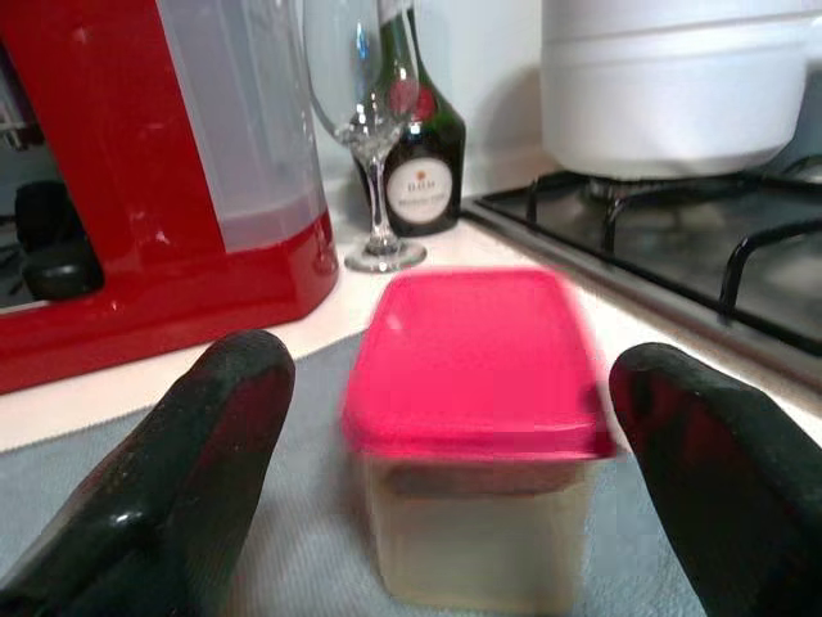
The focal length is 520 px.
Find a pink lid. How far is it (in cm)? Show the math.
Pixel: (475, 366)
Edges: (356, 364), (591, 364)
Size in the image = 591 - 356 = 235 px
Real size ≈ 6.0 cm
Distance from the camera = focal length · real size / size in the image = 520 · 6.0 / 235 = 13.3 cm
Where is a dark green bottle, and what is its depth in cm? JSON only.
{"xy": [424, 166], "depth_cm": 43.0}
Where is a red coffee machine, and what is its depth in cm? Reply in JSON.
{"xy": [170, 108], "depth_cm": 26.2}
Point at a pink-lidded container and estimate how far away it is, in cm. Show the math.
Pixel: (475, 424)
Edges: (348, 441), (612, 441)
Size in the image = 612 - 348 = 264 px
Real size ≈ 5.6 cm
Distance from the camera = focal length · real size / size in the image = 520 · 5.6 / 264 = 11.0 cm
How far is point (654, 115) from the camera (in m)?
0.35
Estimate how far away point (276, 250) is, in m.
0.31
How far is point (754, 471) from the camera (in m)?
0.06
